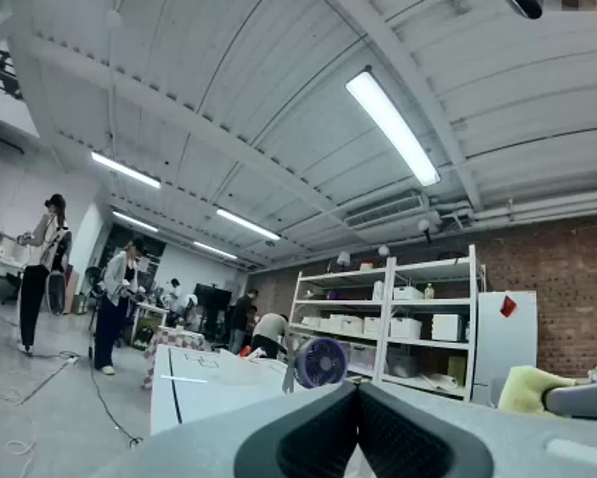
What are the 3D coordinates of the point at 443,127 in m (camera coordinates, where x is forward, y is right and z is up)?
(1.529, 1.185, 1.039)

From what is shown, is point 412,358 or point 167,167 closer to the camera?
point 412,358

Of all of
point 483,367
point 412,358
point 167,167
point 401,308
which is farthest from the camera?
point 167,167

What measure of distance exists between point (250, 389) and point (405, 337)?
192.9 cm

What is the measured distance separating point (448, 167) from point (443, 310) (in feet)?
5.359

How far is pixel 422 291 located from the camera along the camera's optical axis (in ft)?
8.362

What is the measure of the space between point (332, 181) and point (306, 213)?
1055 mm

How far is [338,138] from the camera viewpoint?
2.293 m

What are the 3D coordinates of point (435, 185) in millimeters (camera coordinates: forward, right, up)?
(2368, 1685, 753)

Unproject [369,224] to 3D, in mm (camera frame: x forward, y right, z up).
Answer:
(3097, 1036, 233)

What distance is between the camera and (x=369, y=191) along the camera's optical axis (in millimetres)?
2925

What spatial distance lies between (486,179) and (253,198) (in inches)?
138.48

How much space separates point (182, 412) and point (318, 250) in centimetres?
490.2

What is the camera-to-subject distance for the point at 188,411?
0.327 metres

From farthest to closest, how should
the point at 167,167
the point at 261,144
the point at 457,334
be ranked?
the point at 167,167 → the point at 261,144 → the point at 457,334

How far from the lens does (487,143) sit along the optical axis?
5.225ft

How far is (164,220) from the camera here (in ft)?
17.966

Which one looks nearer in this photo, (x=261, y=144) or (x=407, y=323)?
(x=407, y=323)

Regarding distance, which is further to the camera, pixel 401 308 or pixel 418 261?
pixel 418 261

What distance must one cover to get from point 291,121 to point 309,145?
359 mm

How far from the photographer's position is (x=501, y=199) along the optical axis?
2056 millimetres

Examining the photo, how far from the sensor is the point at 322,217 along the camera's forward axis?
389.6cm

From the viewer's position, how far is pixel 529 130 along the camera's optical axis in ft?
4.027
